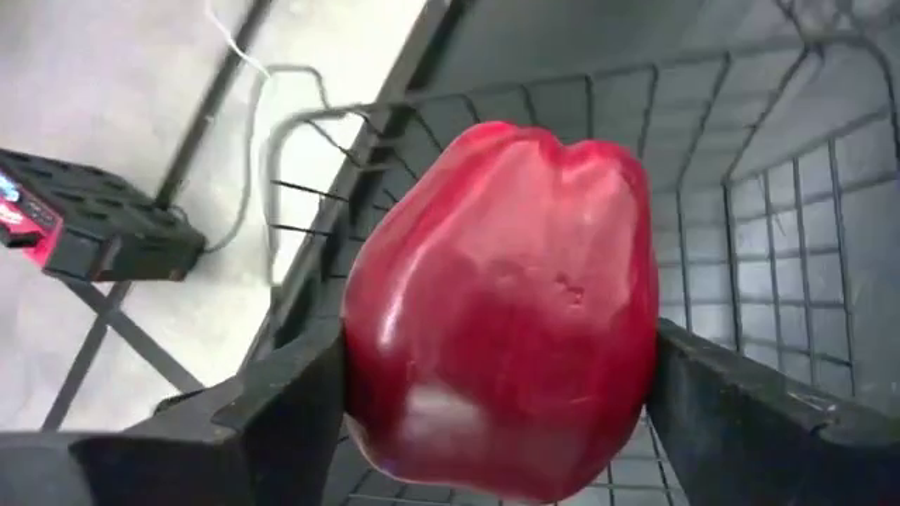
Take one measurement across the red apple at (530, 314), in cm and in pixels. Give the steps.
Physical size ≈ 6.4 cm
Edge pixels: (348, 282), (655, 336)
Size in pixels = √((655 − 348)² + (336 − 282)²) = 312 px
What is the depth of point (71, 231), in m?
1.088
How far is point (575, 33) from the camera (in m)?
0.326
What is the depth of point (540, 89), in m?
0.331
